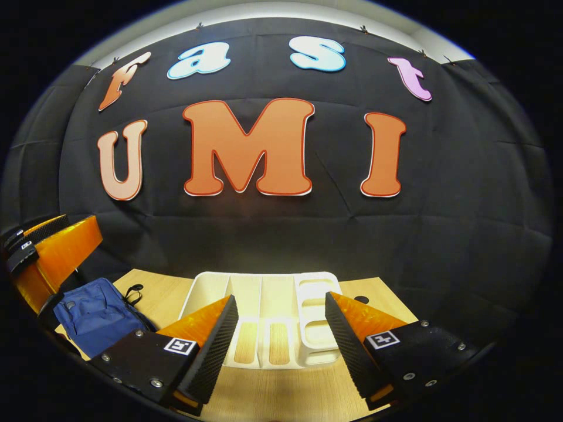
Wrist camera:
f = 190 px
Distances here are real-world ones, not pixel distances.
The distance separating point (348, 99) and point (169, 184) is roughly 67 centimeters.
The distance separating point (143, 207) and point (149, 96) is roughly 50 centimeters.
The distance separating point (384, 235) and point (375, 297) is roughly 27 centimeters.
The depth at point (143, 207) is 55 centimeters.
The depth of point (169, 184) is 54 centimeters.
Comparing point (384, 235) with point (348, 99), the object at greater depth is point (384, 235).
